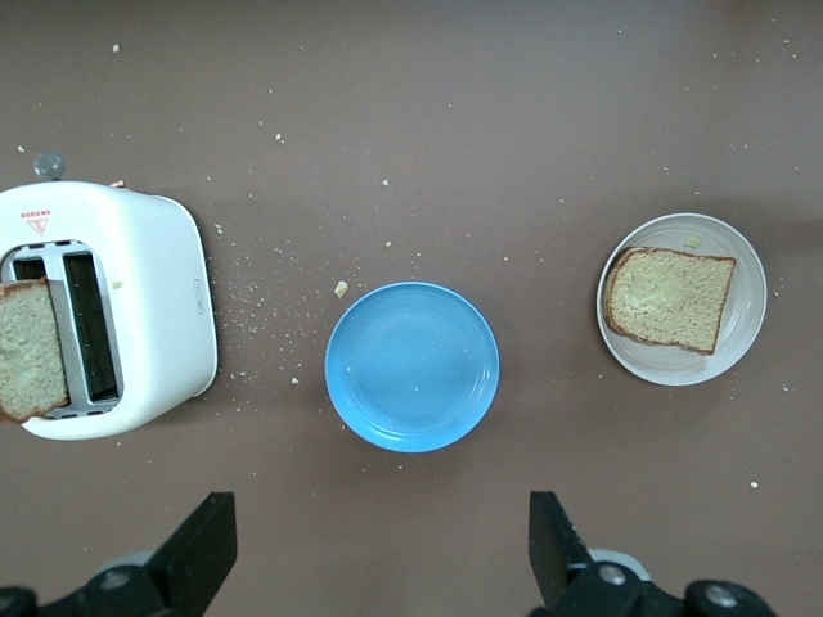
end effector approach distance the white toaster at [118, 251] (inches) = 10.1
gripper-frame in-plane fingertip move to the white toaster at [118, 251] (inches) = 9.4 to the left and 3.6 up
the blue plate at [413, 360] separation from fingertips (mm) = 421
